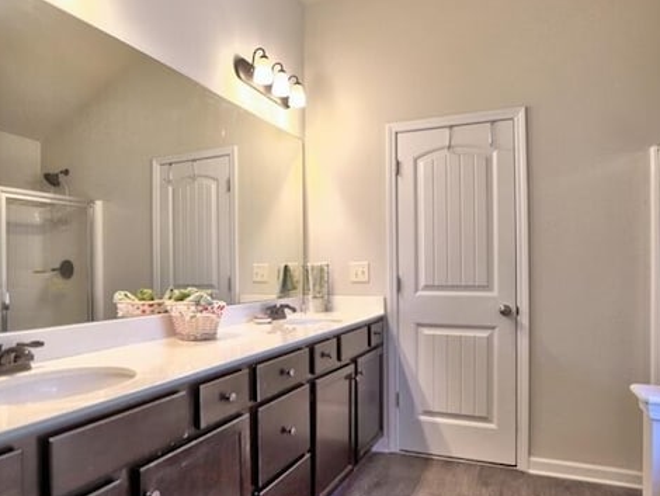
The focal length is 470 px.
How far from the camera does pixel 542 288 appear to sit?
252cm

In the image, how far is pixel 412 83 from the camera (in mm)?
2834

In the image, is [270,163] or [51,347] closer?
[51,347]

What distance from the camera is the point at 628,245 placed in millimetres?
2382

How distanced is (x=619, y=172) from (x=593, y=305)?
0.69 metres

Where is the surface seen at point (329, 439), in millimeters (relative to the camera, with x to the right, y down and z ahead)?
(-4, 828, 1982)

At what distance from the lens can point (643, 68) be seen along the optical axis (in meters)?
2.39

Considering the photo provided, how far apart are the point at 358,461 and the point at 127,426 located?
1.55 meters

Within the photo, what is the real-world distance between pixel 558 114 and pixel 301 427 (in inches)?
81.3

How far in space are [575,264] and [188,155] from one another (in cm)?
201

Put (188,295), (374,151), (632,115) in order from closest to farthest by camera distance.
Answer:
(188,295)
(632,115)
(374,151)

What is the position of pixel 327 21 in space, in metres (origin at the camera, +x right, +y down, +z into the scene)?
(-0.02, -1.45, 3.07)

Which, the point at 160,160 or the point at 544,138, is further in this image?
the point at 544,138

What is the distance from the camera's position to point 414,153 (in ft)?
9.13

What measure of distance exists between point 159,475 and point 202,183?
138 centimetres

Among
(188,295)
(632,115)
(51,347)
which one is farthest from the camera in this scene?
(632,115)

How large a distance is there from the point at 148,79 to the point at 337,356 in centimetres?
140

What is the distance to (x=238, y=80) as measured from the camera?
7.98 ft

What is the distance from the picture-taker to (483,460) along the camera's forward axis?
257cm

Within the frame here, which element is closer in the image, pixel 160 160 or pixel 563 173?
pixel 160 160

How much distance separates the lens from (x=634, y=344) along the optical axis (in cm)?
235

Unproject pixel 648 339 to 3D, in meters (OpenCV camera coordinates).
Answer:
(1.57, 0.46, 2.32)

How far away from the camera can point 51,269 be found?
1463mm
